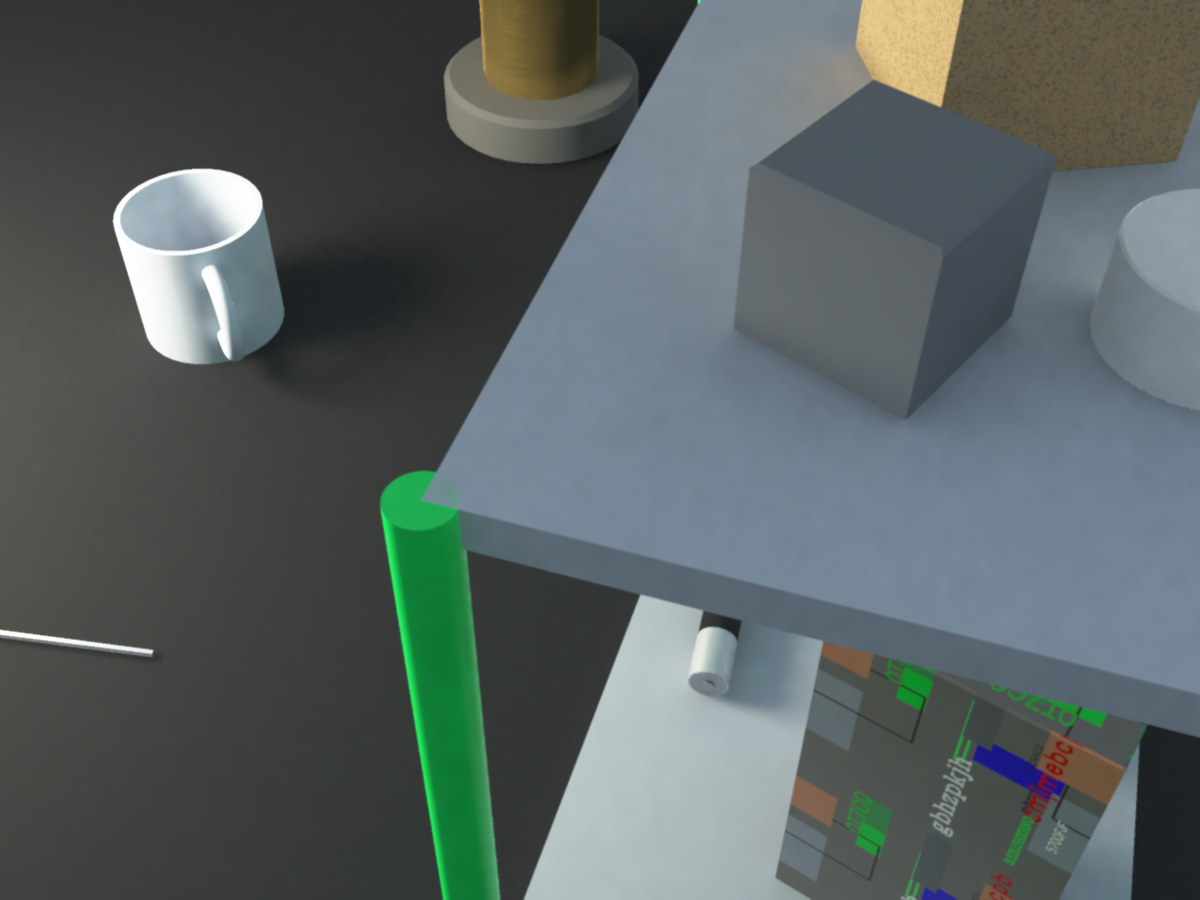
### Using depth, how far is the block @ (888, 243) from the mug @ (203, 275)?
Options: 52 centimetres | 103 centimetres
52 centimetres

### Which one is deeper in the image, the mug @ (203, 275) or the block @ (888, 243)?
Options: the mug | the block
the mug

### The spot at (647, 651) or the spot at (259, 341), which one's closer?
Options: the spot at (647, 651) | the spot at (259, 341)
the spot at (647, 651)

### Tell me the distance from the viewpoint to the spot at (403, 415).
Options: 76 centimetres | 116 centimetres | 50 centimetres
76 centimetres

